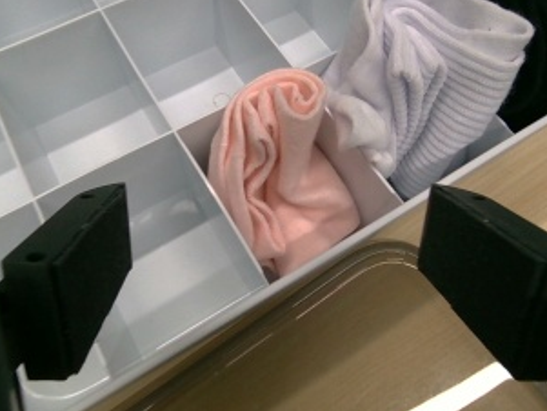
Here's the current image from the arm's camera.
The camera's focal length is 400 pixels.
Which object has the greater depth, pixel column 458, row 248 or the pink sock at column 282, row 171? pink sock at column 282, row 171
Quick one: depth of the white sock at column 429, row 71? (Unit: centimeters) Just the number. 15.5
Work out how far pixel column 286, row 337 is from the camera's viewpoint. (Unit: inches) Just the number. 7.4
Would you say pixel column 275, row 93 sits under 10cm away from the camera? No
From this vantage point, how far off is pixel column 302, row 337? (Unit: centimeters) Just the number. 18.9
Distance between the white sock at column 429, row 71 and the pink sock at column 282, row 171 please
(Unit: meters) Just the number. 0.068
